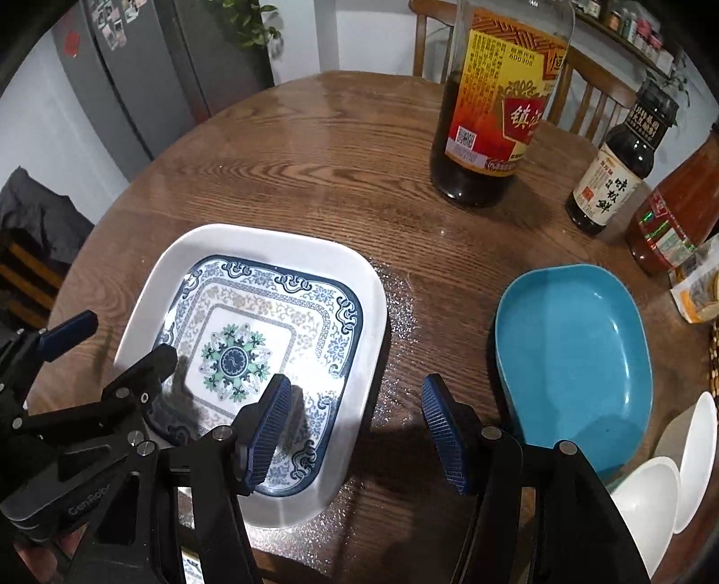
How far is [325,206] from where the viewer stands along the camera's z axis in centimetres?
18.2

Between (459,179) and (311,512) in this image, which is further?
(459,179)

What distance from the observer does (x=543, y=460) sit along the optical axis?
0.203ft

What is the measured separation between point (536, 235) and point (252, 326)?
20.5cm

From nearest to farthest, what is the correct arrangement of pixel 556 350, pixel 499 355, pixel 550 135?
1. pixel 499 355
2. pixel 556 350
3. pixel 550 135

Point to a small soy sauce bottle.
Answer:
(616,165)

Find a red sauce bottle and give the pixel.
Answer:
(674, 215)

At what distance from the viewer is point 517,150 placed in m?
0.125

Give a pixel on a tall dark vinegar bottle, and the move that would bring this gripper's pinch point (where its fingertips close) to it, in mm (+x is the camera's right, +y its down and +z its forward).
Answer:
[485, 112], offset (67, -139, -21)

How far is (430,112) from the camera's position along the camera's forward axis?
0.793 ft

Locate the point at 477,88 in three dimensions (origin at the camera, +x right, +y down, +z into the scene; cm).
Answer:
(6.2, -11.2, 9.8)

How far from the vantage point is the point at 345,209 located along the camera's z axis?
7.13 inches

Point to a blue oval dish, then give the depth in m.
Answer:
[574, 359], 0.133 m

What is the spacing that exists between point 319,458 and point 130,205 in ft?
0.960

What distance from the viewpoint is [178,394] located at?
0.422ft

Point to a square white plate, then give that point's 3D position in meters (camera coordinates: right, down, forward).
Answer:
(274, 245), at (-0.047, -0.036, 0.151)

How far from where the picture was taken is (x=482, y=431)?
0.074 meters

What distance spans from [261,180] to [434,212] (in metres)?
0.137

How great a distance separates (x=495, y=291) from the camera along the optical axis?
154 millimetres

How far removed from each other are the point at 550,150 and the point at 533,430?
0.988ft

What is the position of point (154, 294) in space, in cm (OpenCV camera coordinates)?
(-12.8, -0.8, 14.1)

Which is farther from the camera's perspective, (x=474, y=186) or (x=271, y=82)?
(x=271, y=82)
